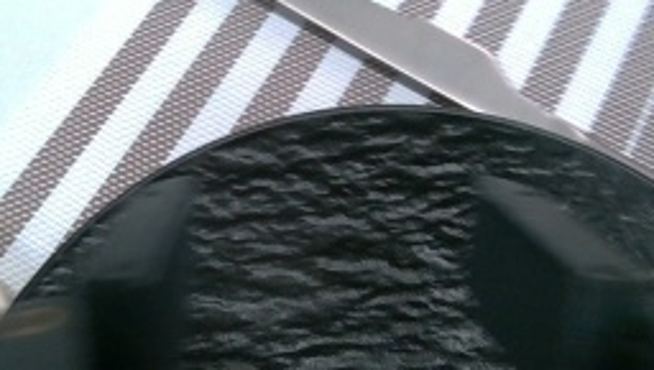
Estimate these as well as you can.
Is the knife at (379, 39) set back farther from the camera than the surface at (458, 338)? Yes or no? Yes.
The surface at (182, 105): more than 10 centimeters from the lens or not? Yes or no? Yes.
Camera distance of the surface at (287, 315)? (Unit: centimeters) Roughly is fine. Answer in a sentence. Seen from the camera, the surface at (287, 315) lies at a depth of 13 centimeters.
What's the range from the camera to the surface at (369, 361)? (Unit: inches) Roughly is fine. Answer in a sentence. Measured from the camera, the surface at (369, 361) is 5 inches away.
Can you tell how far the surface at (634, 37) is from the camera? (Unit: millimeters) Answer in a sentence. The surface at (634, 37) lies at roughly 181 millimeters from the camera.
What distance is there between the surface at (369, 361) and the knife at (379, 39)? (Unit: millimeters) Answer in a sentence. Going straight from the surface at (369, 361) to the knife at (379, 39) covers 97 millimeters.
